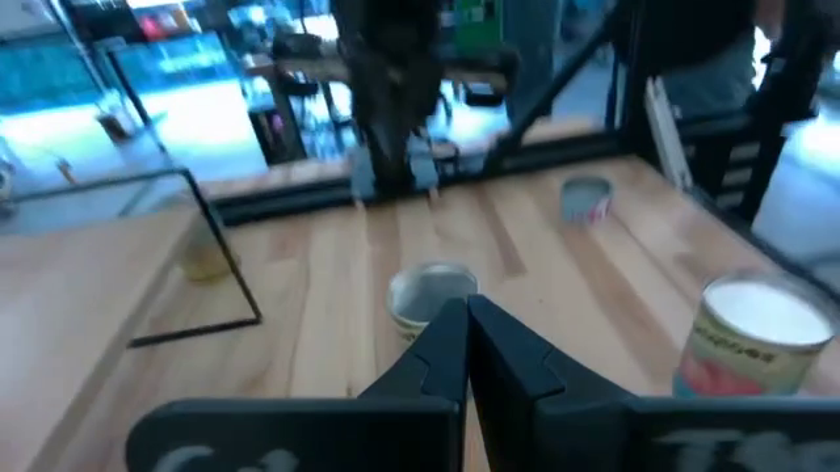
- the salmon can at pixel x=763, y=329 distance to camera (inches): 9.7
- true width of the small tin at pixel x=587, y=190 (inches): 2.2
- range to the small tin at pixel x=587, y=190 (inches): 20.3
